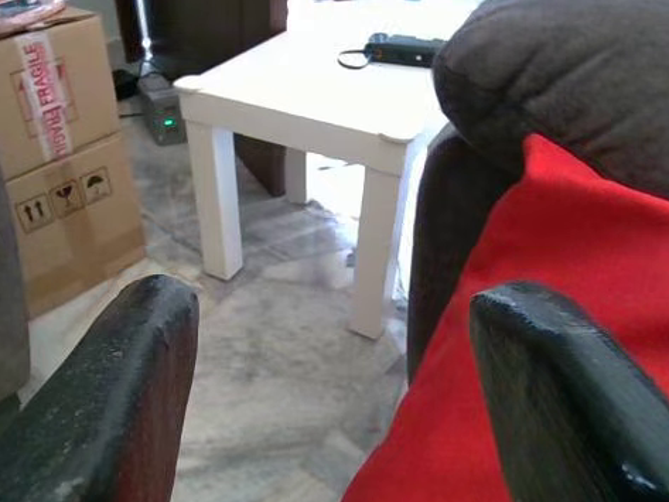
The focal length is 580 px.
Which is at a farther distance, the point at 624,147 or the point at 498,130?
the point at 498,130

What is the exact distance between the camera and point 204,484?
697 millimetres

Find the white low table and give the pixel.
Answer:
[317, 86]

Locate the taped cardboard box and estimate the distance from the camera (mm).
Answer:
(50, 127), 795 mm

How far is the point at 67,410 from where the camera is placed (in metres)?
0.060

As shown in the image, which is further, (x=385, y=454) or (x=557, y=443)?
(x=385, y=454)

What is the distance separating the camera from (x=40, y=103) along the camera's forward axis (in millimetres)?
772

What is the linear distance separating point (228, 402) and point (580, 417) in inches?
30.35

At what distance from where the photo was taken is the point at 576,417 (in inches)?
2.68

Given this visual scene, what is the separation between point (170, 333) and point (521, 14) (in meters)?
0.309

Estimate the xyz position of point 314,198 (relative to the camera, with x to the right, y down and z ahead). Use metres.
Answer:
(-0.043, -0.108, 1.197)

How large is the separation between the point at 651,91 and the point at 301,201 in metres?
0.918

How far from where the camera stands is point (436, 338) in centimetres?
35.4

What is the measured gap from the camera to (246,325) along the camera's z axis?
90.5 centimetres

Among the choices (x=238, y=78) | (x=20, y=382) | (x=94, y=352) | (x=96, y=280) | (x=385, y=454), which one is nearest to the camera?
(x=94, y=352)

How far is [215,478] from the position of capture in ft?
2.307

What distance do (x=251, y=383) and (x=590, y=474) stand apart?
788mm

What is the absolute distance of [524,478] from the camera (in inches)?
3.29

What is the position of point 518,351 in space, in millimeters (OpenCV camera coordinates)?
(26, 15, 84)
